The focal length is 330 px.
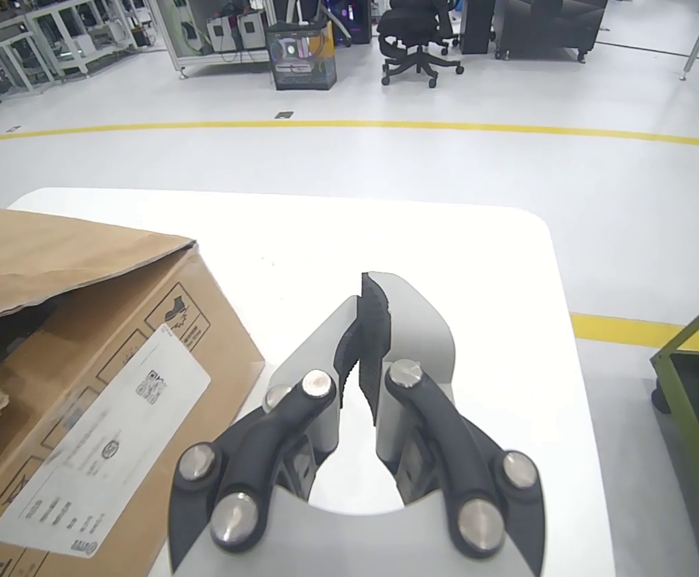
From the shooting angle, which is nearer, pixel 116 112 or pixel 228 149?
pixel 228 149

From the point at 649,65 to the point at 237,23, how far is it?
360.3 centimetres

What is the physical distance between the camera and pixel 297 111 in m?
2.364

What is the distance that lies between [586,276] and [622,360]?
0.346 m

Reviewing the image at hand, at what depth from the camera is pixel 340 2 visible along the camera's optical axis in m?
3.122

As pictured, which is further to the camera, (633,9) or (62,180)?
(633,9)

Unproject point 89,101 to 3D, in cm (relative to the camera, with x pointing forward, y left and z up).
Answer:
(311.3, 248.7, 178.0)

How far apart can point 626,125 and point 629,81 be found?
0.894 metres

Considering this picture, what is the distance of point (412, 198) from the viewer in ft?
5.092

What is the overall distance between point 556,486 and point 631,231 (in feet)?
4.920

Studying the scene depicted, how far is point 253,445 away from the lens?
0.069 meters

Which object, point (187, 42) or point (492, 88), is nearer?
point (492, 88)

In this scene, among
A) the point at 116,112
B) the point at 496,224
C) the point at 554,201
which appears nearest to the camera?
the point at 496,224

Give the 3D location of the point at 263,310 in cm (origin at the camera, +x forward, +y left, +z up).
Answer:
(39.4, 10.4, -2.6)

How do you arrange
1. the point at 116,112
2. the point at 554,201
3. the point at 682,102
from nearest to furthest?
the point at 554,201 < the point at 682,102 < the point at 116,112

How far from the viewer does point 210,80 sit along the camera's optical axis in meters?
3.075

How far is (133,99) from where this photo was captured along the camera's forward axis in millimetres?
2965

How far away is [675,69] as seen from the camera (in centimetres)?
245.2

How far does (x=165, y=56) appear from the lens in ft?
12.906

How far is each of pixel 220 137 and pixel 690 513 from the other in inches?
109.02

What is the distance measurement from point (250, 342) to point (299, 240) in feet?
0.646

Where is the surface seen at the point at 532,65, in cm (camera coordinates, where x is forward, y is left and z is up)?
(261.9, -152.8, 188.7)

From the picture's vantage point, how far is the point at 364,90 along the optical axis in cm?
252.0
